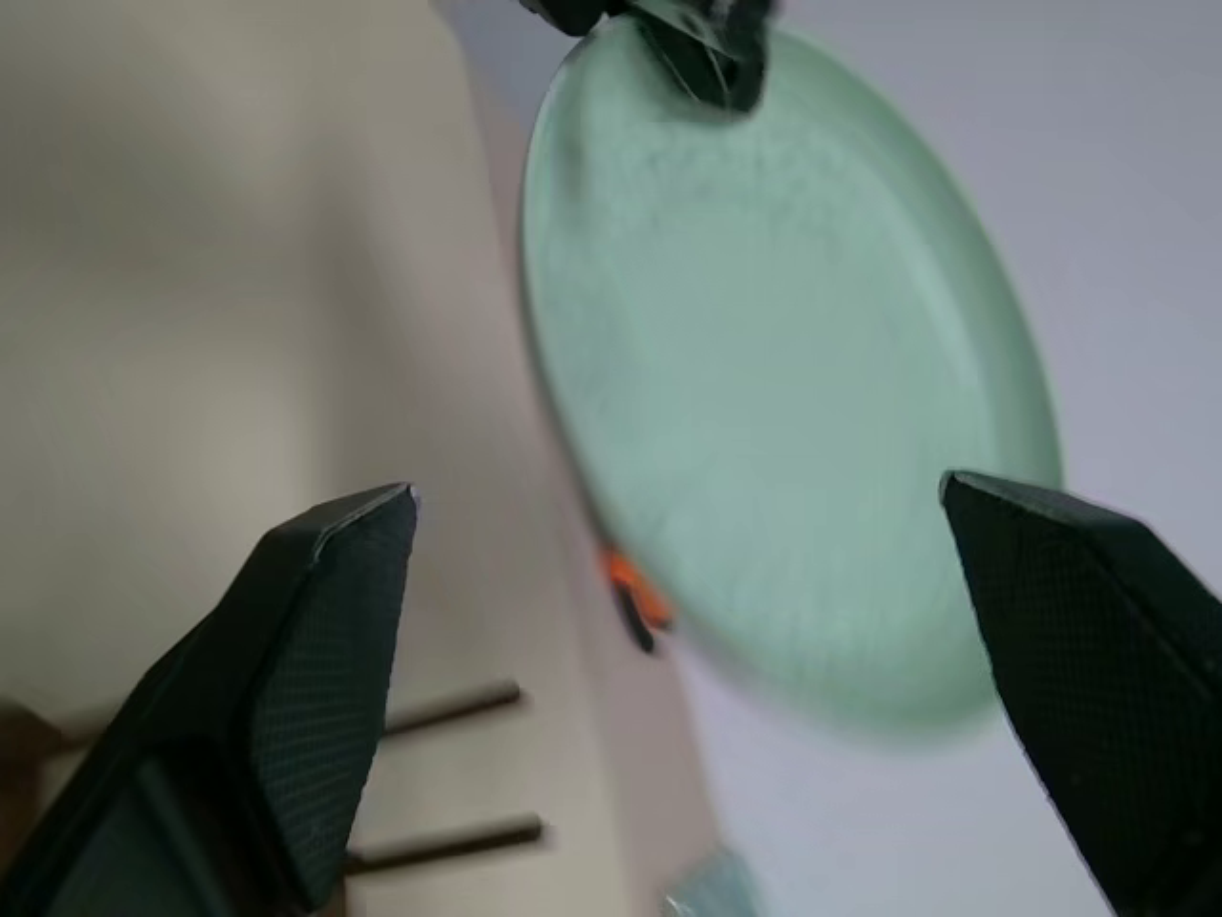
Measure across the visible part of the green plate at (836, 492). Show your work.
Real size ~ 17.5 cm
Edges: (691, 103), (924, 726)
Size in the image = sqrt((924 - 691)**2 + (726 - 103)**2) = 665 px
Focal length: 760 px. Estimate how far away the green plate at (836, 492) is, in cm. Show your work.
Distance from the camera = focal length * real size / size in the image = 760 * 17.5 / 665 = 20.0 cm
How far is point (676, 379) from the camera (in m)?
0.189
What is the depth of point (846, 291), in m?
0.235
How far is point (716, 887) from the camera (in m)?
0.521
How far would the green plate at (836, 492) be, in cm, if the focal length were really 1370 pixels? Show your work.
Distance from the camera = focal length * real size / size in the image = 1370 * 17.5 / 665 = 36.1 cm
